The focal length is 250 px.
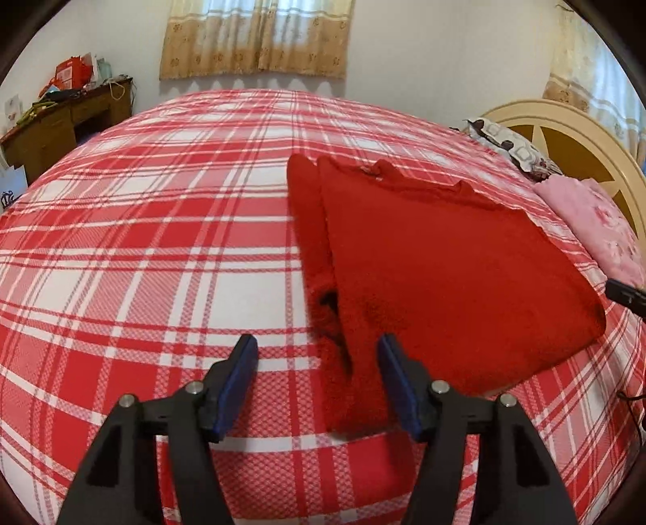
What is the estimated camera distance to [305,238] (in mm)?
156

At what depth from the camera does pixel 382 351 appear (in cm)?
10.2

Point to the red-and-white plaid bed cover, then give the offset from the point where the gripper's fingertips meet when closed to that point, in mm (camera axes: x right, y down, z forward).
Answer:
[141, 242], offset (-136, -61, 27)

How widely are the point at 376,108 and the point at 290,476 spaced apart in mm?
1215

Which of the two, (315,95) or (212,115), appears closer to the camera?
(212,115)

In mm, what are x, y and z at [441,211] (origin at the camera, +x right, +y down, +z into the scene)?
(134, -69, 233)

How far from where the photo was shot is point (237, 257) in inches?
6.37

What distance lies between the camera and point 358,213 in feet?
0.55

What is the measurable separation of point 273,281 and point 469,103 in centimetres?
214.9

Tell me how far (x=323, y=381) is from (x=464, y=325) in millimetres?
93

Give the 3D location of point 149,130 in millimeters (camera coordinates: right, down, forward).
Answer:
(-333, -290, 345)

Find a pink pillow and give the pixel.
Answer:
(598, 226)

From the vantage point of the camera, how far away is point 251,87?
148.3 cm

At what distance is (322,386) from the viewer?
11.2 centimetres

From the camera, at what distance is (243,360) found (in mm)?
94

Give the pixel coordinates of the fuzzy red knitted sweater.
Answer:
(444, 275)

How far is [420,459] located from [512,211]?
36.7 centimetres

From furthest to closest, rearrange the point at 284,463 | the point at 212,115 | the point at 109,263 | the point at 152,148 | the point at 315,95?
the point at 315,95, the point at 212,115, the point at 152,148, the point at 109,263, the point at 284,463

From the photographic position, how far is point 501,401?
0.203ft
